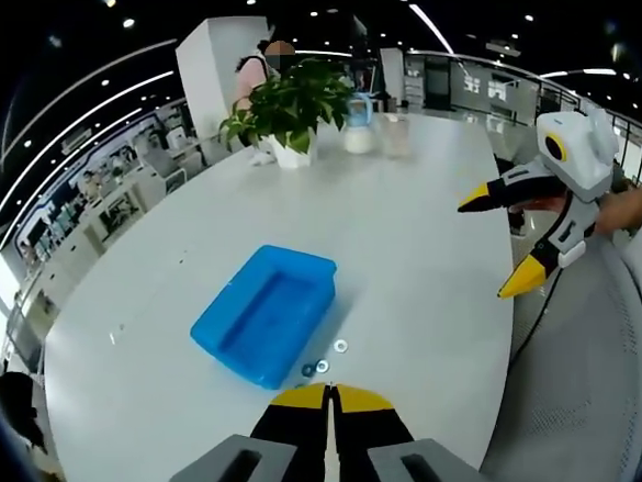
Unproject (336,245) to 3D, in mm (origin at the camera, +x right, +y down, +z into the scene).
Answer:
(27, 8, 400)

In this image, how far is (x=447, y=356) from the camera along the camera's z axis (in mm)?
217

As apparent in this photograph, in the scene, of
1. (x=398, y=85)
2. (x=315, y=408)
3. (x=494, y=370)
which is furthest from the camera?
(x=398, y=85)

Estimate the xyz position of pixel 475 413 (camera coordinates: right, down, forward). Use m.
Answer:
(0.166, 0.179, 0.153)

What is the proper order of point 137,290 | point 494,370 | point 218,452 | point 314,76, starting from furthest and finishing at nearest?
1. point 314,76
2. point 137,290
3. point 494,370
4. point 218,452

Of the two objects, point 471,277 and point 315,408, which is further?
point 471,277

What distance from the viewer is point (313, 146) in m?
0.703

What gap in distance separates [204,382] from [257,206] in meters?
0.425

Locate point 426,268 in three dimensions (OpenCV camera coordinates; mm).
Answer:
(160, 39, 326)

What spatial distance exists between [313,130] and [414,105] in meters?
5.051

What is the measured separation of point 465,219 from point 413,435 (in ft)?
1.306

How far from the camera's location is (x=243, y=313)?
30.7 cm

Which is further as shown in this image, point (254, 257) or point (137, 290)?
point (137, 290)

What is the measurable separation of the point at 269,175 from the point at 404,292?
0.582 meters

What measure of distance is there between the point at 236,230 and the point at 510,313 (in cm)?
54.4

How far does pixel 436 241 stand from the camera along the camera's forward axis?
0.367 m

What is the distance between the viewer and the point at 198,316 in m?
0.328

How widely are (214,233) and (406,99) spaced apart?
5.379 m

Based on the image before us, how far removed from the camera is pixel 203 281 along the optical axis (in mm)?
390

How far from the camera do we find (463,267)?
1.023ft

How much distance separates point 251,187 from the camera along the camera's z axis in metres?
0.673

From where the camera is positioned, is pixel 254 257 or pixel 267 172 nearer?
pixel 254 257

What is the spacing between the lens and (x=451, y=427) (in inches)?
5.96
